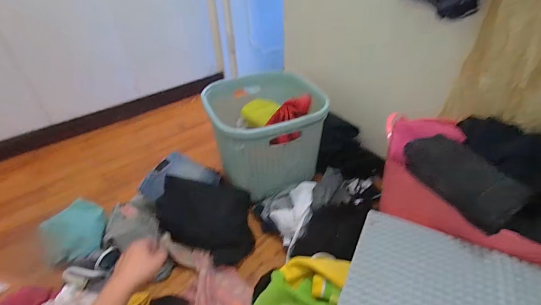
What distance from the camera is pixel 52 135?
147.6 cm

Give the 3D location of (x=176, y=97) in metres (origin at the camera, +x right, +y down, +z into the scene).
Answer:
(-0.598, -0.350, 1.813)

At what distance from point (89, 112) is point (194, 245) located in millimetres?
1107

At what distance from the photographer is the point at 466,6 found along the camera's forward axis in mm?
720

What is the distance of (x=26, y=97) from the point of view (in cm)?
130.7

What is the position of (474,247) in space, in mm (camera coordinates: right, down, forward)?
(414, 192, 579)

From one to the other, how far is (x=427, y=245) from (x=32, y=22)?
178.2 cm

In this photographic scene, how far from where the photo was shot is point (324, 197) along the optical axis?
0.917m

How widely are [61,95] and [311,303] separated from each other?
150.6 centimetres

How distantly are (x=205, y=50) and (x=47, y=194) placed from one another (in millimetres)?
1115

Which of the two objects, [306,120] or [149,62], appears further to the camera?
[149,62]

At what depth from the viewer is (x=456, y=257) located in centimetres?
56.0

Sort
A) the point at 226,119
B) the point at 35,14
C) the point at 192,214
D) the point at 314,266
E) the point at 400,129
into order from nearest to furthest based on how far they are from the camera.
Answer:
the point at 314,266, the point at 400,129, the point at 192,214, the point at 226,119, the point at 35,14

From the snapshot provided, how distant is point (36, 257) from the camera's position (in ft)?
3.708

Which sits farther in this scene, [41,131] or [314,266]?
[41,131]

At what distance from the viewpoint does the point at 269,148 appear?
92.3 cm

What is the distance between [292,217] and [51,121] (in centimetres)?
132.9

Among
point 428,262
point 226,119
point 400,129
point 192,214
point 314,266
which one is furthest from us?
point 226,119

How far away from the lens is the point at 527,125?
0.730m

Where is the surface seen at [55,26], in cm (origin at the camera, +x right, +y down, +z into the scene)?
(-102.5, -60.1, 136.3)

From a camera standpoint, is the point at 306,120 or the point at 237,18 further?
the point at 237,18

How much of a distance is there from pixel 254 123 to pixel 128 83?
3.019ft

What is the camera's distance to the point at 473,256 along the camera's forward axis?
56.3 centimetres
